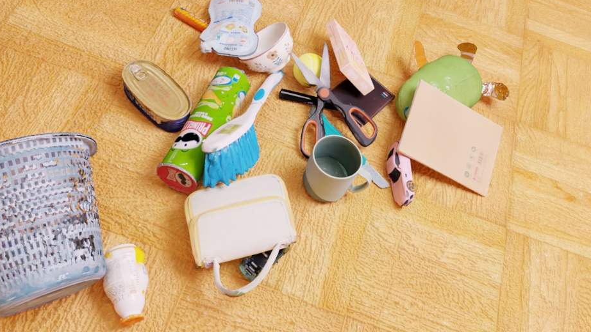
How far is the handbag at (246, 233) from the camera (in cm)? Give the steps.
Edges: (220, 185), (246, 293)
True size parallel to the image plane ≈ 17.0 cm
Apparent size = √((246 - 220)² + (293 - 185)²) = 111 px
Focal length ≈ 590 px
Depth = focal length · true size / apparent size = 590 · 17.0 / 111 = 90.4 cm
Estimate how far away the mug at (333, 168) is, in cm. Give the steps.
Edges: (302, 176), (370, 176)
True size parallel to the image plane ≈ 11.5 cm
Apparent size = 370 - 302 = 68 px
Depth = focal length · true size / apparent size = 590 · 11.5 / 68 = 99.8 cm
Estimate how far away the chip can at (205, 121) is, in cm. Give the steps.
Edges: (236, 68), (171, 188)
True size parallel to the image plane ≈ 23.6 cm
Apparent size = √((236 - 171)² + (188 - 68)²) = 136 px
Depth = focal length · true size / apparent size = 590 · 23.6 / 136 = 102.4 cm
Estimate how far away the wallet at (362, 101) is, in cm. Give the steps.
Edges: (344, 79), (381, 110)
True size parallel to the image plane ≈ 9.4 cm
Apparent size = √((381 - 344)² + (110 - 79)²) = 48 px
Depth = focal length · true size / apparent size = 590 · 9.4 / 48 = 115.5 cm
